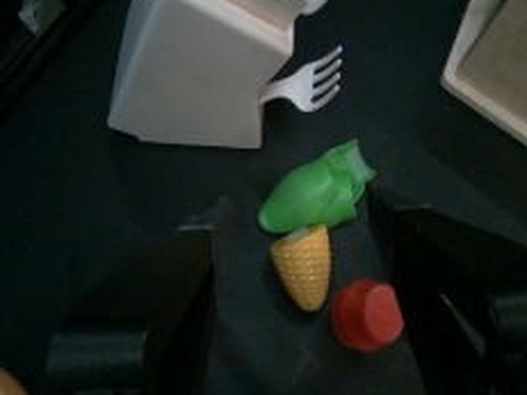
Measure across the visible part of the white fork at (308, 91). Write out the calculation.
True span ~ 2.3 cm
Opposite edges: (298, 70), (318, 109)
Apparent span = sqrt((318 - 298)**2 + (109 - 70)**2) = 44 px
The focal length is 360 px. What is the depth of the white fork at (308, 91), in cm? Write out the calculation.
Depth = focal length * true span / apparent span = 360 * 2.3 / 44 = 18.8 cm
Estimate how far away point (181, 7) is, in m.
0.15
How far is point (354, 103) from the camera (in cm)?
28.0
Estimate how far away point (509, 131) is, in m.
0.27
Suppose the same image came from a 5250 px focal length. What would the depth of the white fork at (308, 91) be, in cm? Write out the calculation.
Depth = focal length * true span / apparent span = 5250 * 2.3 / 44 = 274.4 cm
